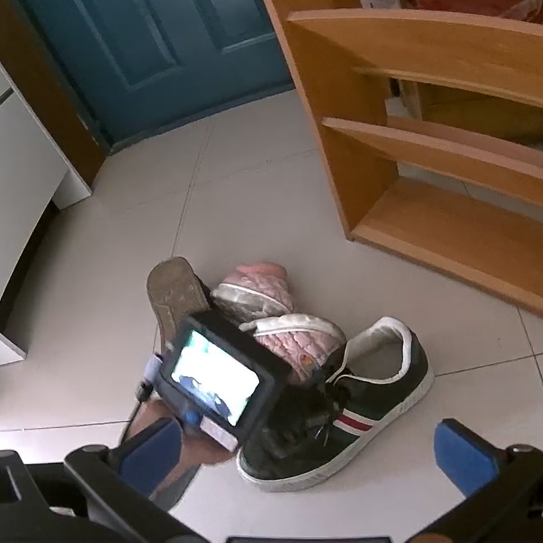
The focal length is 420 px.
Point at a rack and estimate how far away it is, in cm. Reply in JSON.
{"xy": [340, 47], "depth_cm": 43.3}
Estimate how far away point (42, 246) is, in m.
1.044
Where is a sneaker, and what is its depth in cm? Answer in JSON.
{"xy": [384, 372], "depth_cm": 49.9}
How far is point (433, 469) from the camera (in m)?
0.462
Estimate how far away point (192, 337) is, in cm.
27.3
